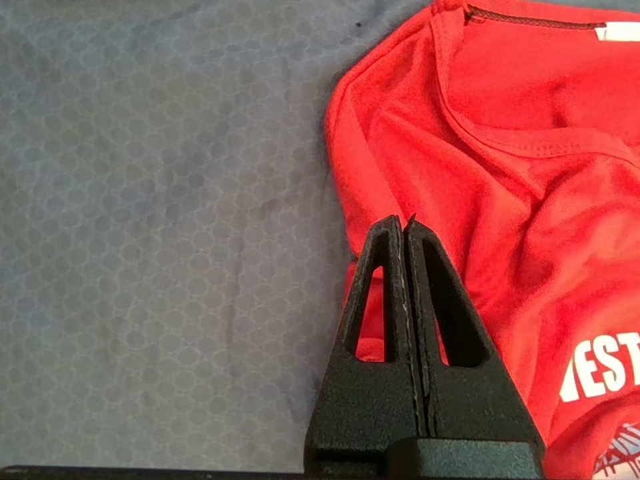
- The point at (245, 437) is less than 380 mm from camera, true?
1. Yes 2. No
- 1
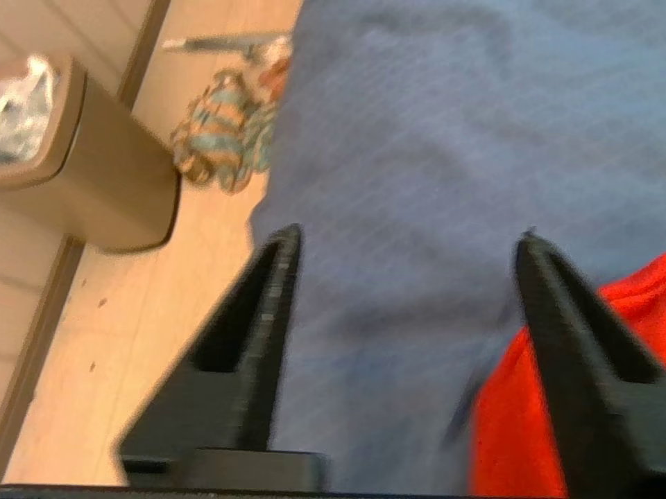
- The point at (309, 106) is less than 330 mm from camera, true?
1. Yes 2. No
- 1
